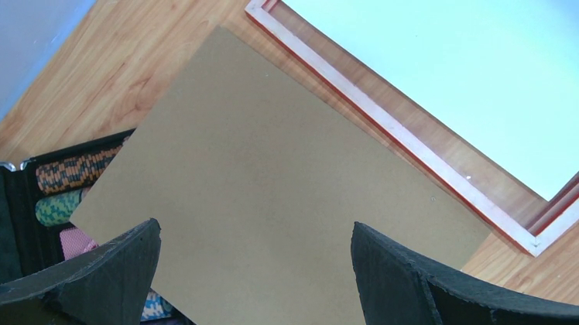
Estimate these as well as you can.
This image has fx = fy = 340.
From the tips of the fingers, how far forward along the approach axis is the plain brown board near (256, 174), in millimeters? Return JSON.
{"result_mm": 186}

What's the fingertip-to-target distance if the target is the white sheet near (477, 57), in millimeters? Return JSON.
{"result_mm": 385}

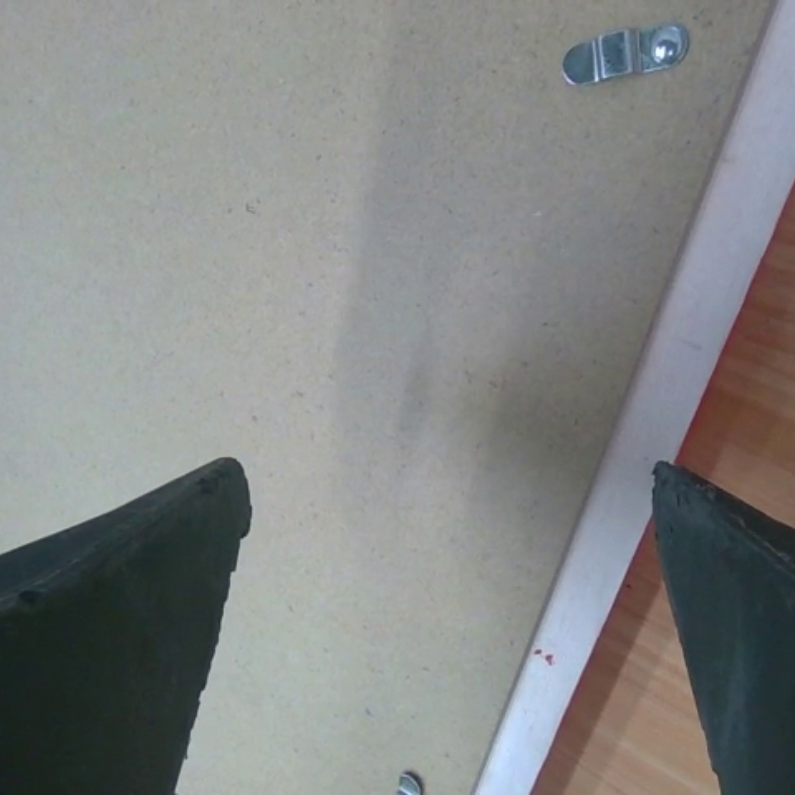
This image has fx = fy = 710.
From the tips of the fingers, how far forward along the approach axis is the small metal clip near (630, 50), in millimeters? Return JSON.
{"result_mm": 62}

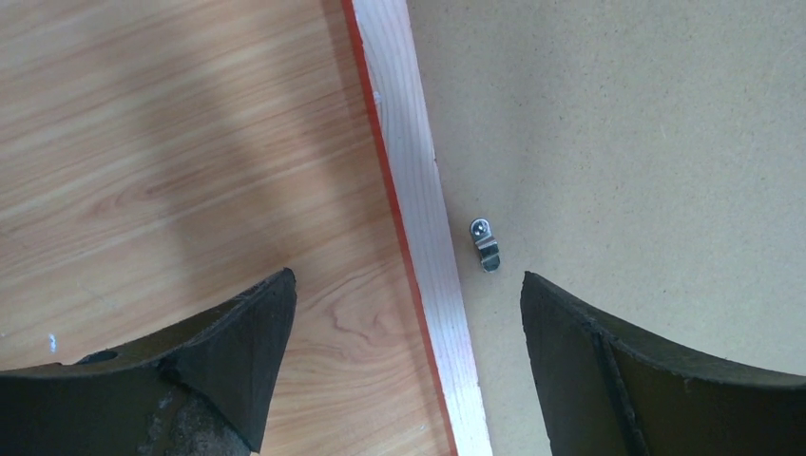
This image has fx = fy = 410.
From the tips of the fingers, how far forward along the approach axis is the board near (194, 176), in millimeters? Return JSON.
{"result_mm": 16}

